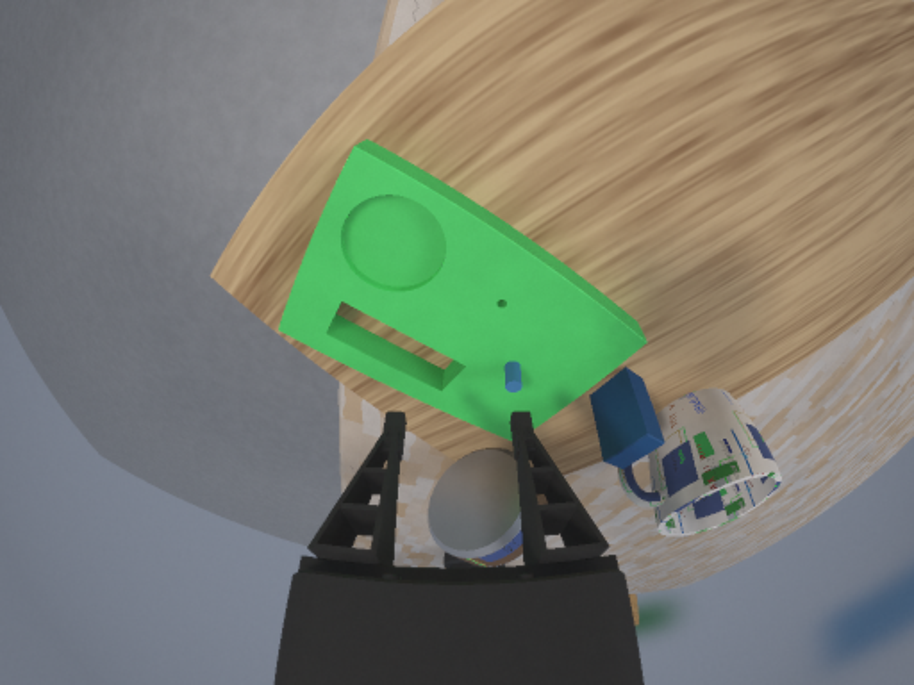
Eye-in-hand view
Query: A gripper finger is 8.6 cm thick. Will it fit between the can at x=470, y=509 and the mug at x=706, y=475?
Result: no
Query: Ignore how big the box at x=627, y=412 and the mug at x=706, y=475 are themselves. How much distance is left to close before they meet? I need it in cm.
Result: 1.7
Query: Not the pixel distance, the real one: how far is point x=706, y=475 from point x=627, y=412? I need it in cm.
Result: 6.4
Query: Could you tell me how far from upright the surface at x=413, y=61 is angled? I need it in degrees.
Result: 90
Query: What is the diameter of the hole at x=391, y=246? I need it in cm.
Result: 4.5
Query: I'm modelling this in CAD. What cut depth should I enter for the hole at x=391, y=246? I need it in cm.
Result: 0.4
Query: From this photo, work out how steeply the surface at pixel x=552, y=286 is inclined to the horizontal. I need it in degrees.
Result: 1
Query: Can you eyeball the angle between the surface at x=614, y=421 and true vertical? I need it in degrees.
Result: 0
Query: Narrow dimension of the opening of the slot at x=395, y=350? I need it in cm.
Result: 2.4
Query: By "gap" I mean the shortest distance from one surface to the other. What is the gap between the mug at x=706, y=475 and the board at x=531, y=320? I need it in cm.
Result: 5.7
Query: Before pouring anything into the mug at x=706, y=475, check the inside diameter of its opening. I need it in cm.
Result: 8.3
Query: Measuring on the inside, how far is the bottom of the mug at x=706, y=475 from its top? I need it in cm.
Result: 7.3
